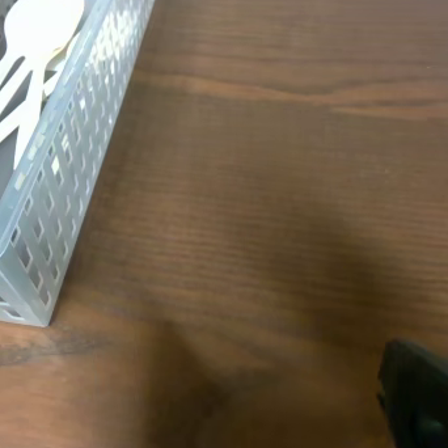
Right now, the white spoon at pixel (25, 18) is 11.9 inches from the gripper tips.
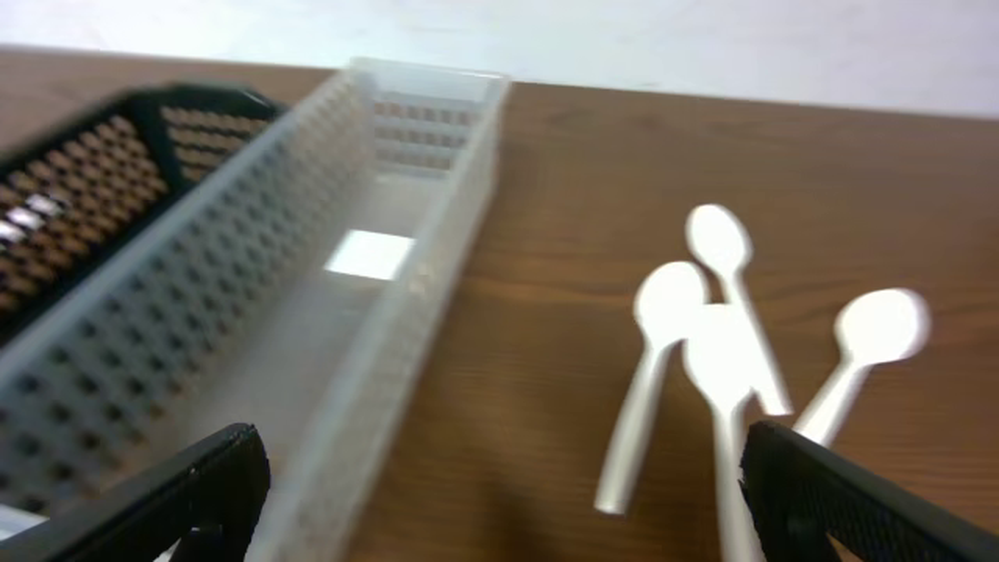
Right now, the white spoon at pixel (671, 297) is 10.2 inches from the gripper tips.
